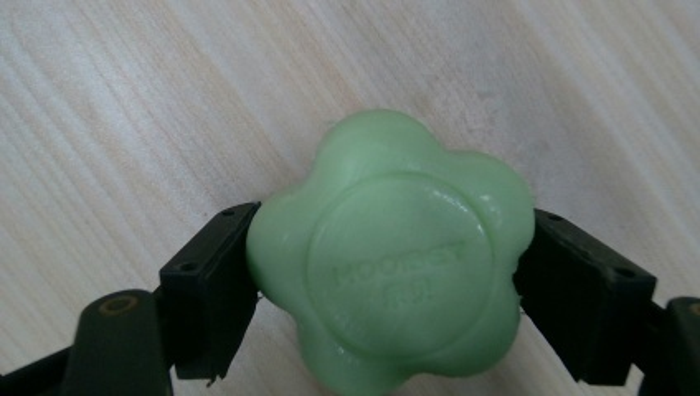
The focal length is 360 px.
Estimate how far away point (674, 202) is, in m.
0.111
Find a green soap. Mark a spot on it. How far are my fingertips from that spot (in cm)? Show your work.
Where the fingertips would meet: pixel (377, 218), depth ≈ 11.2 cm
Green soap: pixel (387, 243), depth ≈ 6.4 cm
Ahead = object depth - fingertip depth = 6.4 - 11.2 = -4.8 cm
Right of the fingertips ≈ -0.2 cm
Down from the fingertips ≈ 0.2 cm
Distance = √(ahead² + right² + down²) = √((-4.8)² + (-0.2)² + 0.2²) = 4.8 cm
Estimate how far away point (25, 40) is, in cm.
10.0
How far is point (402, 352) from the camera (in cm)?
6.6
